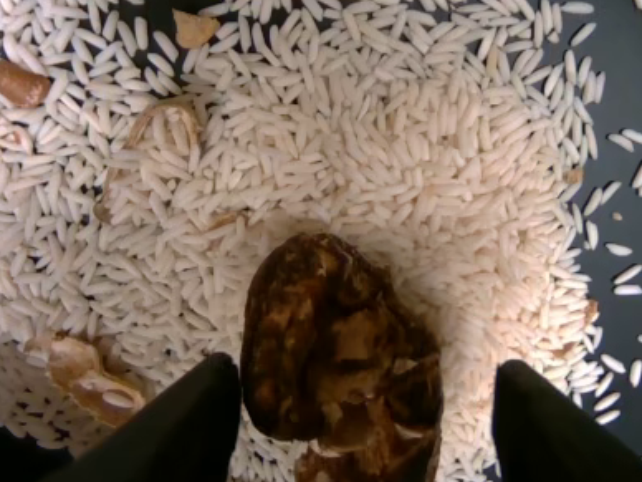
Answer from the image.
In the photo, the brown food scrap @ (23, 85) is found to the left of the gripper.
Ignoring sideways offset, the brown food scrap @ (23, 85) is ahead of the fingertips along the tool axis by 32 mm.
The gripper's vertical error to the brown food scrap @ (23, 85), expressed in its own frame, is 45 mm up.
